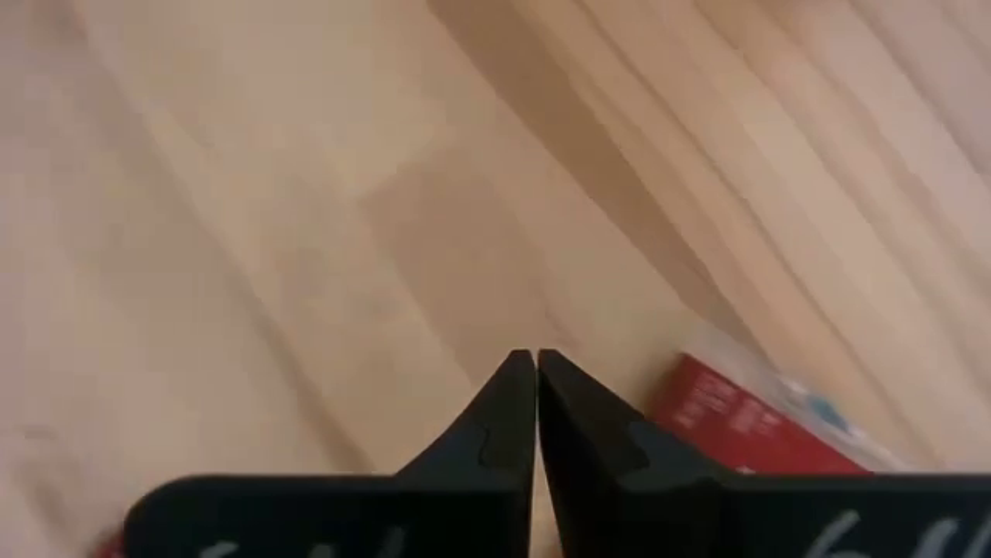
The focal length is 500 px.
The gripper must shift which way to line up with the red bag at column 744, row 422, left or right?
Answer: Right.
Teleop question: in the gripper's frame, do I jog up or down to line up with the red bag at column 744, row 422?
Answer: Down.
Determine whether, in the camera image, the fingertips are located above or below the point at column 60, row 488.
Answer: Above.
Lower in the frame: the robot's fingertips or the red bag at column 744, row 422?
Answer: The red bag at column 744, row 422.
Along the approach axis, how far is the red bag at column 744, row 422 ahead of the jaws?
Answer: 3.9 cm.
